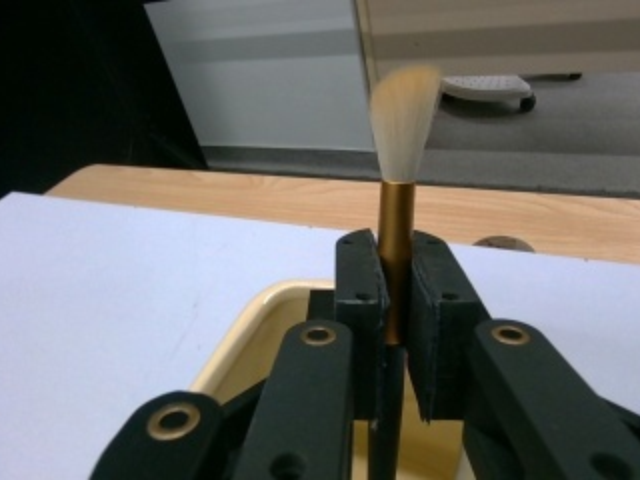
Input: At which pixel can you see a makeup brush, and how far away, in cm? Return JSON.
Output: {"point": [399, 161], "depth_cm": 9.0}
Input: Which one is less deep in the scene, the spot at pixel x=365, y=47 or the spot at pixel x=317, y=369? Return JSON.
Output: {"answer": "spot at pixel x=317, y=369"}
